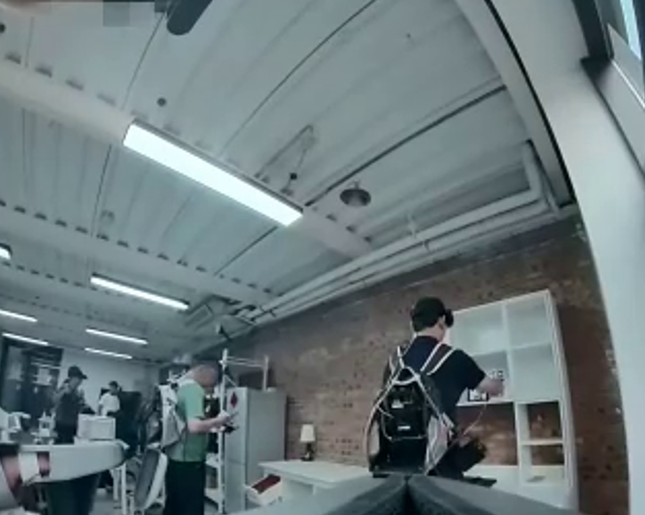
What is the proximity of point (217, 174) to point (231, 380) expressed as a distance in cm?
265.9

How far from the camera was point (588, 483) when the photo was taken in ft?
3.417

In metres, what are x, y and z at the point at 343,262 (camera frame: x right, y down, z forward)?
(0.231, 0.056, 3.595)

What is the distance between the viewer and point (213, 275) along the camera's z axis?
4.088 meters

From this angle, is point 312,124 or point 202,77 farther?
point 312,124

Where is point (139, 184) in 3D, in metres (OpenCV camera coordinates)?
(-1.585, -0.660, 2.683)

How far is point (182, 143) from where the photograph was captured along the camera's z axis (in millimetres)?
1861

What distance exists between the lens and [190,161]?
6.360 feet

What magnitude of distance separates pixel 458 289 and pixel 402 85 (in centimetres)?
156.1

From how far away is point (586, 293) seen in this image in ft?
5.052

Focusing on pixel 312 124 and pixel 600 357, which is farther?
pixel 312 124

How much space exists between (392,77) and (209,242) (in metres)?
2.499

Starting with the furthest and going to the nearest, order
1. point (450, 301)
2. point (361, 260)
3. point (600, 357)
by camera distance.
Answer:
1. point (361, 260)
2. point (450, 301)
3. point (600, 357)

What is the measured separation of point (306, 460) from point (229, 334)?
2750mm

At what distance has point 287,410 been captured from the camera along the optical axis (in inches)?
136.45

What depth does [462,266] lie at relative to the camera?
2410 millimetres

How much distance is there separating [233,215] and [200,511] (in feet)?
8.120

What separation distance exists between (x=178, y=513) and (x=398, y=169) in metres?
2.968

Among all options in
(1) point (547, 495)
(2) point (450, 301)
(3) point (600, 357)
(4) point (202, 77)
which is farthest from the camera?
(2) point (450, 301)

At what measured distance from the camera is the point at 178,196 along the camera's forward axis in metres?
2.825

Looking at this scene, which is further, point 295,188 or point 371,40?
point 295,188

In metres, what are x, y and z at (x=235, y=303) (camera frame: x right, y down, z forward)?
(-1.265, 0.641, 4.570)

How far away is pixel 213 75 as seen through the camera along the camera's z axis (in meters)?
1.776
